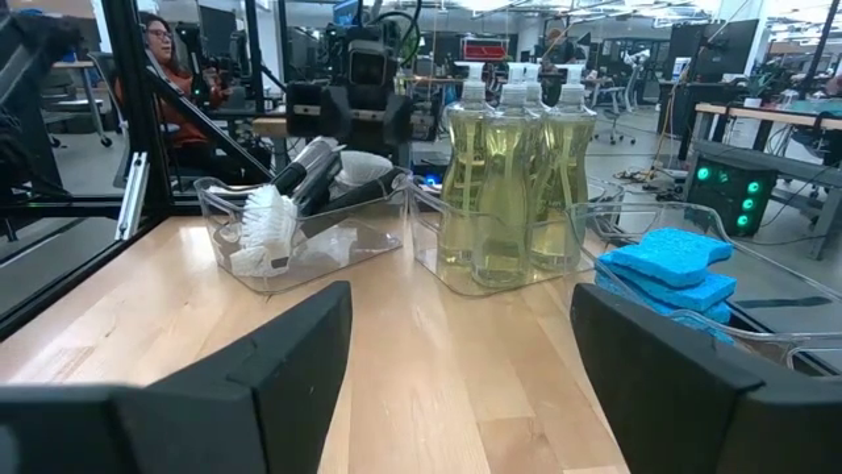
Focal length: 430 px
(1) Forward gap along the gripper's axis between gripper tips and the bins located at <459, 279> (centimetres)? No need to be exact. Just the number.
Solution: 36
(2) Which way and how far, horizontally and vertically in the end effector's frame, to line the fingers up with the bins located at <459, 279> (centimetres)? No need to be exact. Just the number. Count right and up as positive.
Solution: (3, -17)
